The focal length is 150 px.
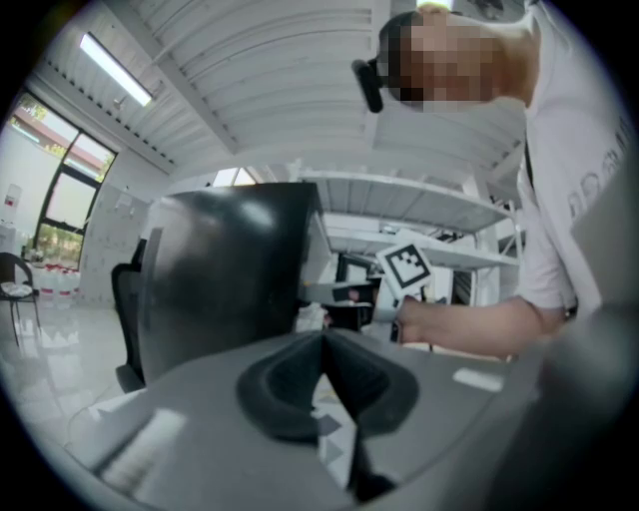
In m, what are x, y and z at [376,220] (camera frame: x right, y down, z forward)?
(0.581, -0.362, 1.489)

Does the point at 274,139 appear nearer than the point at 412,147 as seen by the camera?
No

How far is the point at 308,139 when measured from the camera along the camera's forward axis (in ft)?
5.453

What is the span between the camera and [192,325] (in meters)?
0.159

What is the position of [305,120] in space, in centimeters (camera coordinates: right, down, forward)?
(-18.7, -158.4, 141.4)

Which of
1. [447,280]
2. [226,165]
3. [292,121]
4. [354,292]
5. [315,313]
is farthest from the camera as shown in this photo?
[447,280]

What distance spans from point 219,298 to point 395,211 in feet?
4.817

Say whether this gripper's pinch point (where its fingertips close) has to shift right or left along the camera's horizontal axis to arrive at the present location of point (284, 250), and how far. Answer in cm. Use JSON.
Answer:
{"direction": "left", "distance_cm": 4.8}

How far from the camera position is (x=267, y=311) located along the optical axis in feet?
0.500

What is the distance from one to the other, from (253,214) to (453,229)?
192.2cm

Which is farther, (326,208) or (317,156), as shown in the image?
(317,156)

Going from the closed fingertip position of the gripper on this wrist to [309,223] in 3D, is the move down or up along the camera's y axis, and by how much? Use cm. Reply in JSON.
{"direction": "up", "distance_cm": 9.0}

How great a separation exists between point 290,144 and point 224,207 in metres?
2.071

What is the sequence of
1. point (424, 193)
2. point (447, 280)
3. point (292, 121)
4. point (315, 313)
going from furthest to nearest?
1. point (447, 280)
2. point (292, 121)
3. point (424, 193)
4. point (315, 313)

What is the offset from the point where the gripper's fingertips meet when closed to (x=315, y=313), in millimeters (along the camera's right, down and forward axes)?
(-29, 156, 401)

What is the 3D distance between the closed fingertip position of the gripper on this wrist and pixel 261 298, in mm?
87

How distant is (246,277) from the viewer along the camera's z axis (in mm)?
162

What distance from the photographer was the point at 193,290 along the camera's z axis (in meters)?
0.168

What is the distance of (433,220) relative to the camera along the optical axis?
1.283 m

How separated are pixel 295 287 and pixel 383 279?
108 mm

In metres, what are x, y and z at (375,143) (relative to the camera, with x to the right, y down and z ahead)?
(0.668, -1.361, 1.525)

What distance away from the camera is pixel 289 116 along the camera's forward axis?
53.77 inches

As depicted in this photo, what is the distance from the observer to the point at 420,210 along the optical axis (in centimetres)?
116.2

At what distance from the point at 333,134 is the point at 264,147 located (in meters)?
0.973

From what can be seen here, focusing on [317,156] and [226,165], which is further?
[226,165]

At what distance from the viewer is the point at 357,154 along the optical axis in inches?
61.30

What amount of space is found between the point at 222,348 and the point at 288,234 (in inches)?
6.49
